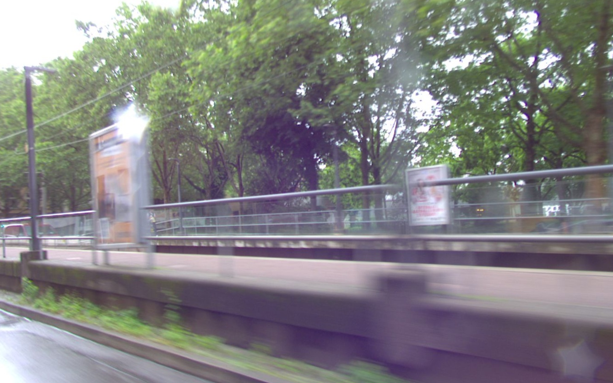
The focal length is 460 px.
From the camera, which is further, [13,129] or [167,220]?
[13,129]

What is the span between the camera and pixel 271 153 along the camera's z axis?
1074 inches

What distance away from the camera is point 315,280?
5873mm

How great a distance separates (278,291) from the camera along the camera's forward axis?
16.9ft

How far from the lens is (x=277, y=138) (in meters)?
24.3

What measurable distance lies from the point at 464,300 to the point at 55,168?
3942cm

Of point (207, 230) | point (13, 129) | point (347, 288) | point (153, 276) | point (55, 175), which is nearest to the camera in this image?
point (347, 288)

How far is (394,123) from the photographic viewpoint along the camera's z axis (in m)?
3.79

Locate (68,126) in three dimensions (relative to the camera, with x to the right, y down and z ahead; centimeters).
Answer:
(-1959, -522, 3789)

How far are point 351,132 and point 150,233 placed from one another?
16.6 metres

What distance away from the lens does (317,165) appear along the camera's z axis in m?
25.4

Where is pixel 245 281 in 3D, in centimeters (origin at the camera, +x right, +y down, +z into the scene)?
(-82, 118, 608)

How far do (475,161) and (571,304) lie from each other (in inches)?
1388

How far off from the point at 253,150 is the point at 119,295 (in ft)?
62.9

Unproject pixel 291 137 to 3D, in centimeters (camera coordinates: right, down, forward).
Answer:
(-72, -259, 2263)

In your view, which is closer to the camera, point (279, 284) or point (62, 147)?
point (279, 284)

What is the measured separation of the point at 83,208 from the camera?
195ft

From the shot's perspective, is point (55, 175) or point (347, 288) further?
point (55, 175)

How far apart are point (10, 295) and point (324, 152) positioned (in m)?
15.2

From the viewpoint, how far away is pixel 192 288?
5.63 meters

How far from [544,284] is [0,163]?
163 feet

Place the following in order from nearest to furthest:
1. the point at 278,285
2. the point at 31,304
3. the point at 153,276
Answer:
the point at 278,285 < the point at 153,276 < the point at 31,304

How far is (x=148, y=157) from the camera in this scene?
6797 millimetres
